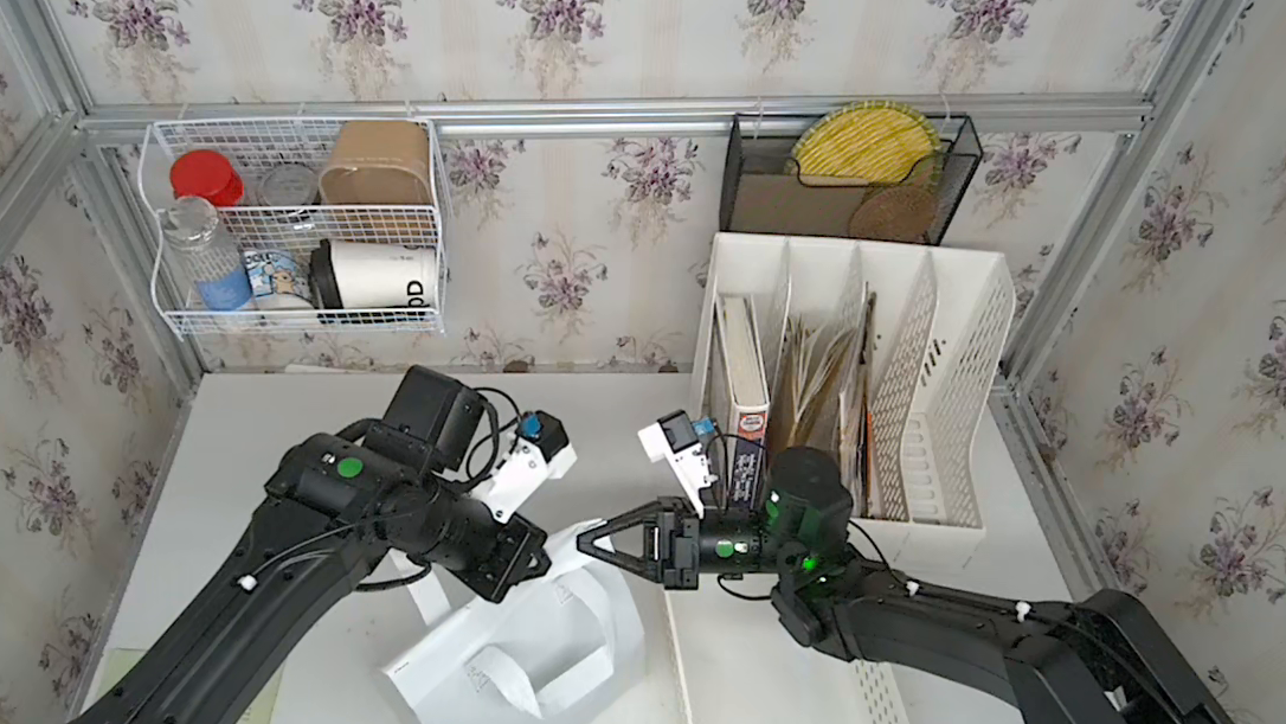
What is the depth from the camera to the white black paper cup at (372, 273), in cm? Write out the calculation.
Actual size ≈ 13.7 cm
Edges: (307, 273), (436, 273)
Size in the image = 436 - 307 = 129 px
Focal length ≈ 870 px
Depth = focal length × actual size / size in the image = 870 × 13.7 / 129 = 92.4 cm
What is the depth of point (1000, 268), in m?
0.97
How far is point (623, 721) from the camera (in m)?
0.90
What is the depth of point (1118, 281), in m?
1.06
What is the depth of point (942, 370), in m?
1.10
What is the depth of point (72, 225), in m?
1.01
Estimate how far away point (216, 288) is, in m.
0.92
